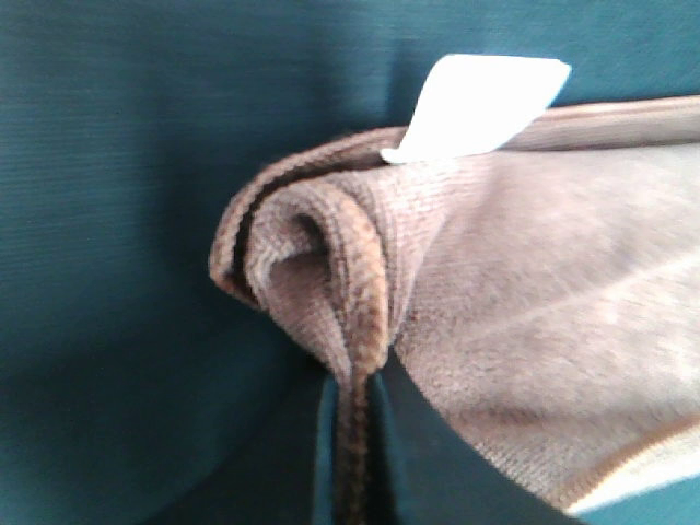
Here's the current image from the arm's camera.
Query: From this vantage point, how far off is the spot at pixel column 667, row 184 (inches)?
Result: about 6.1 inches
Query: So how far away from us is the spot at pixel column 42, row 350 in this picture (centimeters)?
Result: about 12.1 centimeters
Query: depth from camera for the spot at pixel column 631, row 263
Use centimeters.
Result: about 15.1 centimeters
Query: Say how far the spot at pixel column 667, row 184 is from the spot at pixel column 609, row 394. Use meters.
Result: about 0.061 meters
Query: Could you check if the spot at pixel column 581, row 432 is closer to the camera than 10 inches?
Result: yes
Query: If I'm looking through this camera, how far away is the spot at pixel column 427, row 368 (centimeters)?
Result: about 13.3 centimeters
